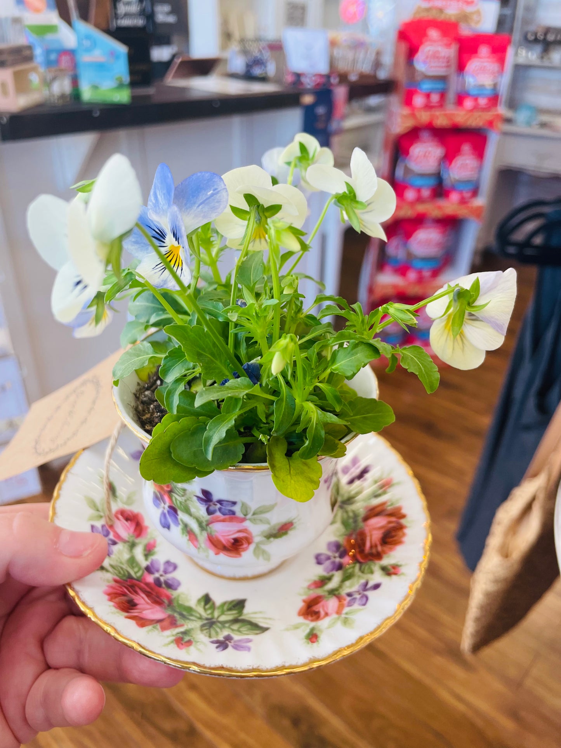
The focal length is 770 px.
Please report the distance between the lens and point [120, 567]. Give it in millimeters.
Approximately 310mm.

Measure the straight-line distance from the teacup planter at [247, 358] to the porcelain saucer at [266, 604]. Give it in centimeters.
Straight line: 10.2cm.

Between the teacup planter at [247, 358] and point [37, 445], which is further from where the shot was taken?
Point [37, 445] is further away.

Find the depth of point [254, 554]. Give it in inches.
Depth: 11.7in.

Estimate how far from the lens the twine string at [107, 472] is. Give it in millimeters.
Approximately 317mm.

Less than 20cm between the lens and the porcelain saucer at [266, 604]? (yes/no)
no

